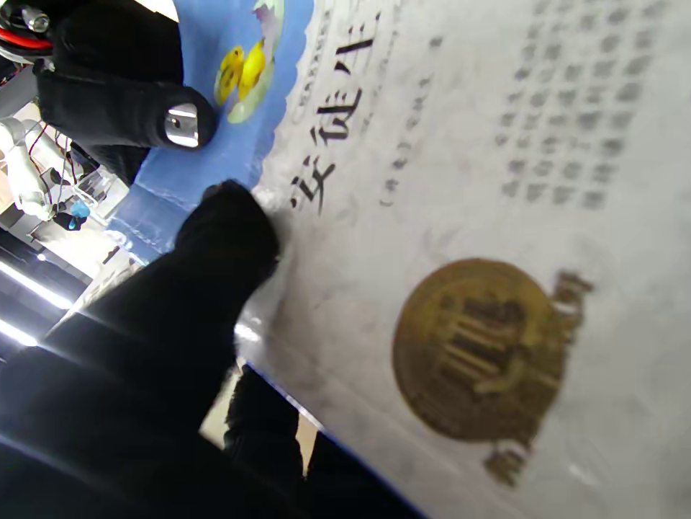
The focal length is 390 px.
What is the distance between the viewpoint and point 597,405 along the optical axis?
0.062 m

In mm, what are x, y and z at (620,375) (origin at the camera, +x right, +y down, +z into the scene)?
(45, 19, 62)

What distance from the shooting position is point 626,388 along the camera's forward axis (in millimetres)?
61

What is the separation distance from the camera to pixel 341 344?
0.088m

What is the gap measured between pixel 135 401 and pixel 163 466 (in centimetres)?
1.0

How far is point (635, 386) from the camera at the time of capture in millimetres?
61

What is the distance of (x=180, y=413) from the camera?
6.3cm

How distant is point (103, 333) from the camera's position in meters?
0.063

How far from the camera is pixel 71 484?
5.1 cm

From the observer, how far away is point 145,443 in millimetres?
56

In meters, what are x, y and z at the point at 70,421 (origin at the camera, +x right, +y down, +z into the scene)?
(-0.037, 0.022, 0.055)

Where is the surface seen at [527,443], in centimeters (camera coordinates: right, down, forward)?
(3.2, 3.2, 6.6)

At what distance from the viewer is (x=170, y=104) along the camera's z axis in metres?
0.141
